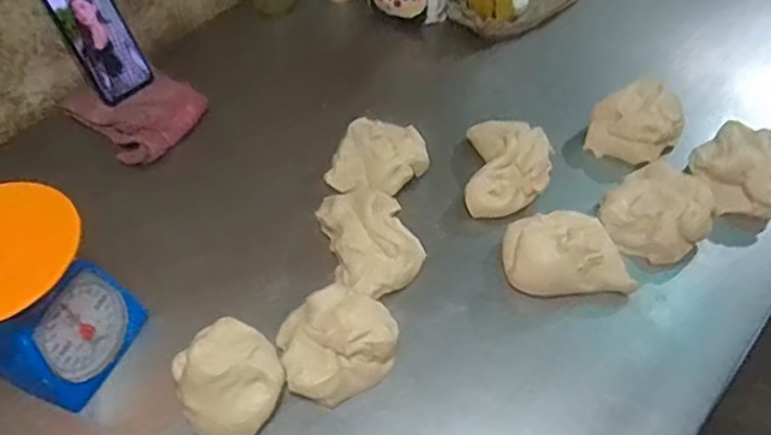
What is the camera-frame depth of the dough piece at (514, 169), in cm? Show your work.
Edges: (504, 120), (504, 217)
Actual span parallel to the image plane ≈ 11.7 cm
Span in pixels = 217 − 120 = 97 px
Focal length ≈ 680 px
Depth = focal length × actual span ÷ span in pixels = 680 × 11.7 ÷ 97 = 82.0 cm
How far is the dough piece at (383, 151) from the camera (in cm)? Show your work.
Edges: (332, 159), (429, 158)
Actual span parallel to the image plane ≈ 12.0 cm
Span in pixels = √((429 − 332)² + (159 − 158)²) = 97 px
Depth = focal length × actual span ÷ span in pixels = 680 × 12.0 ÷ 97 = 84.1 cm
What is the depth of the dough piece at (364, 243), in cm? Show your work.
Edges: (357, 190), (388, 293)
Actual span parallel to the image plane ≈ 12.0 cm
Span in pixels = √((388 − 357)² + (293 − 190)²) = 108 px
Depth = focal length × actual span ÷ span in pixels = 680 × 12.0 ÷ 108 = 75.6 cm
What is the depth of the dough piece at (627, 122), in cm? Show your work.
Edges: (588, 122), (685, 122)
Actual span parallel to the image plane ≈ 12.2 cm
Span in pixels = 685 − 588 = 97 px
Depth = focal length × actual span ÷ span in pixels = 680 × 12.2 ÷ 97 = 85.5 cm
